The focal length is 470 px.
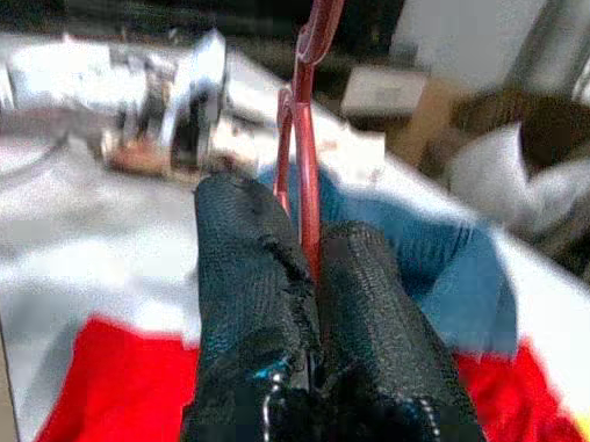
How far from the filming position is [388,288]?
0.236 ft

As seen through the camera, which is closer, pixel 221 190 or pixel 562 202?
pixel 221 190

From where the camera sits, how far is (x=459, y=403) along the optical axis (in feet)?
0.198

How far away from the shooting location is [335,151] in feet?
2.538

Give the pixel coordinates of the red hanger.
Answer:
(306,144)

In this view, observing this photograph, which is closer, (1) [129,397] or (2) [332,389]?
(2) [332,389]

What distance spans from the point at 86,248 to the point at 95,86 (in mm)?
181

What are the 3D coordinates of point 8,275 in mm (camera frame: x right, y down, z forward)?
(-264, 50, 425)

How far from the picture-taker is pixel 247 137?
0.638m

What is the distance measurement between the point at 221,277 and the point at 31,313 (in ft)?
1.308

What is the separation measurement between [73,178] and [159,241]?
6.25 inches

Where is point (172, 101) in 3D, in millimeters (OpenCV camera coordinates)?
(-96, -94, 361)

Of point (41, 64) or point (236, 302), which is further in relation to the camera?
point (41, 64)

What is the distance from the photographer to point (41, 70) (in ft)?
1.157

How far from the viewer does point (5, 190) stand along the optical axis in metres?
0.519

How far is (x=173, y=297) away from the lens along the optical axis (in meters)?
0.447

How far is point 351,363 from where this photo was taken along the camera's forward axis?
62 millimetres

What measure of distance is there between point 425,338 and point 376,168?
0.746 meters
